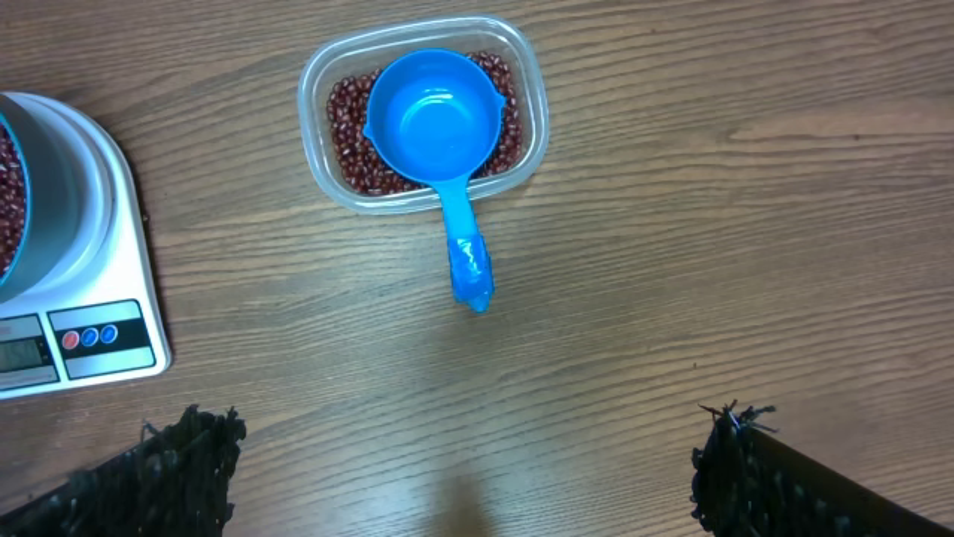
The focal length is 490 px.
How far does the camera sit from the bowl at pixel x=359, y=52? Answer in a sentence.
The picture puts the bowl at pixel x=359, y=52 at a depth of 318 millimetres.

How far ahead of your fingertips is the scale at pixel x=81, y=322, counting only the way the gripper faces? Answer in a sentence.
The approach-axis offset between the TCP and the scale at pixel x=81, y=322 is 237 millimetres.

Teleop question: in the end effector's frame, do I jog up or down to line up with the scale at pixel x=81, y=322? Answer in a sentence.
In the gripper frame, the vertical direction toward the scale at pixel x=81, y=322 is down.

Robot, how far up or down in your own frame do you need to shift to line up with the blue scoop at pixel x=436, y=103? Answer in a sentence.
In the wrist camera image, the vertical offset of the blue scoop at pixel x=436, y=103 from the gripper's pointing line is 33 millimetres up.

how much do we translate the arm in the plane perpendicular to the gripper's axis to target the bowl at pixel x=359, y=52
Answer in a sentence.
Getting the TCP in line with the bowl at pixel x=359, y=52 takes 76 millimetres left and 67 millimetres up.

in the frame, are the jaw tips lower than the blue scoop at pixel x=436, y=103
Yes.

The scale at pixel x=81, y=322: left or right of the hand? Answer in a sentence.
Aligning the TCP with the scale at pixel x=81, y=322 requires a shift to the left.

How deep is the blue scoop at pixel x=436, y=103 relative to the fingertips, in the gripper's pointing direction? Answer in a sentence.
Along where the gripper points, the separation between its tips and the blue scoop at pixel x=436, y=103 is 296 millimetres.

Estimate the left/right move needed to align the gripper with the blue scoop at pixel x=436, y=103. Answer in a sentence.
In the left-right direction, the blue scoop at pixel x=436, y=103 is displaced from the claw by 29 millimetres left.

